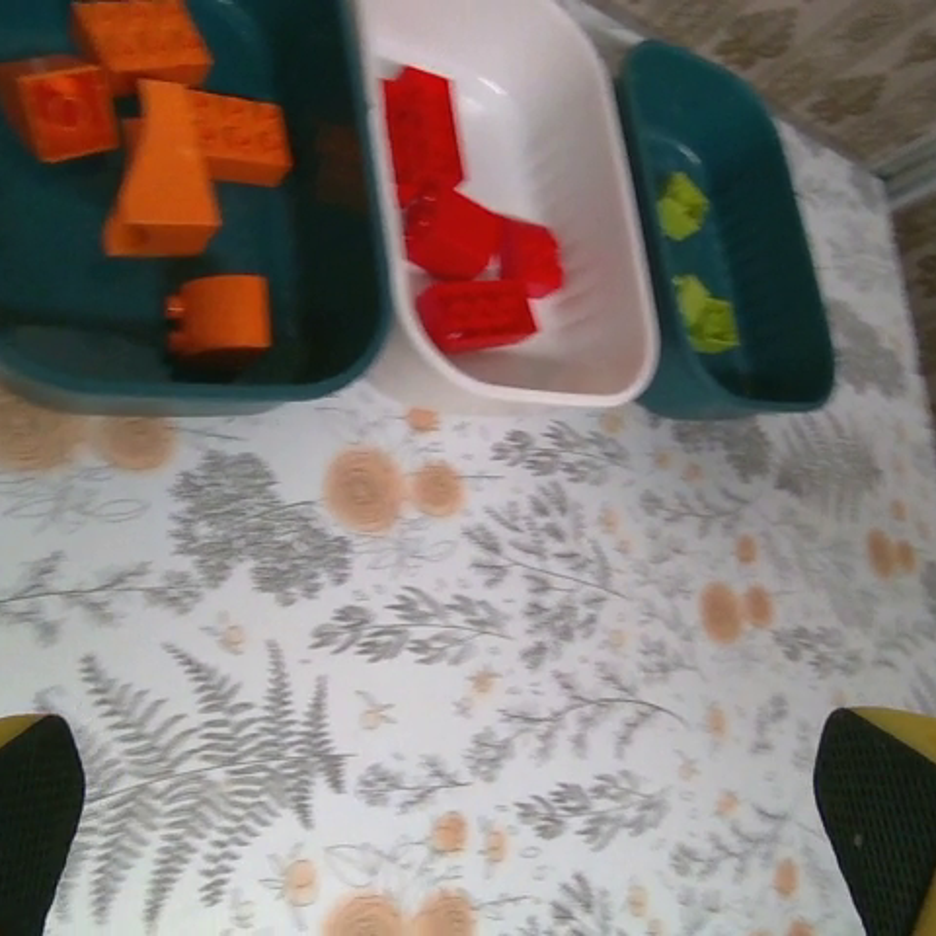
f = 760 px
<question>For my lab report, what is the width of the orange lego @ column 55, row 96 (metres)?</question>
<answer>approx. 0.042 metres</answer>
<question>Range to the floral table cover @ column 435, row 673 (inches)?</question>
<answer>approx. 14.2 inches</answer>
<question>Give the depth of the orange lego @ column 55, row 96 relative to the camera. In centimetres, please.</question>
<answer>approx. 30.2 centimetres</answer>
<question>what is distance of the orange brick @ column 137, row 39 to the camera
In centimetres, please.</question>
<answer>approx. 32.5 centimetres</answer>
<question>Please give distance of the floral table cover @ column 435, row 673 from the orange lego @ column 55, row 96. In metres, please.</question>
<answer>approx. 0.296 metres</answer>
